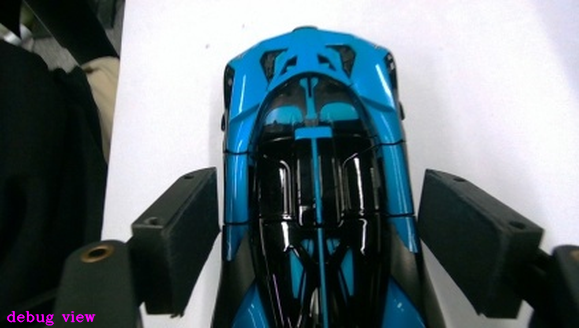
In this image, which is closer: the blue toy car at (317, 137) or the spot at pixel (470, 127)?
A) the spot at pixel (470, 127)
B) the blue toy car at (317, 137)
B) the blue toy car at (317, 137)
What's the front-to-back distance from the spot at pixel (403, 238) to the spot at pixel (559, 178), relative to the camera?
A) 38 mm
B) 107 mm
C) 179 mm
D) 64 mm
A) 38 mm
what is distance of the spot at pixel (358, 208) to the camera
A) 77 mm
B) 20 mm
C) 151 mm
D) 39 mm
A) 77 mm
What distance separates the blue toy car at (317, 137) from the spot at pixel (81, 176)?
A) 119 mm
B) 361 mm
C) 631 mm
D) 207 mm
D) 207 mm
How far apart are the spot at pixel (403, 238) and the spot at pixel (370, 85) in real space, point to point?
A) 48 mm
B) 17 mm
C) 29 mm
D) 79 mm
A) 48 mm
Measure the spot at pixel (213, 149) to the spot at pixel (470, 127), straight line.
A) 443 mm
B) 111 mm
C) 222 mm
B) 111 mm
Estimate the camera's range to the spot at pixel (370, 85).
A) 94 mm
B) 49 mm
A) 94 mm
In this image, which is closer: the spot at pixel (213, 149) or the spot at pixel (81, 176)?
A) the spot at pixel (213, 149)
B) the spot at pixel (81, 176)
A) the spot at pixel (213, 149)
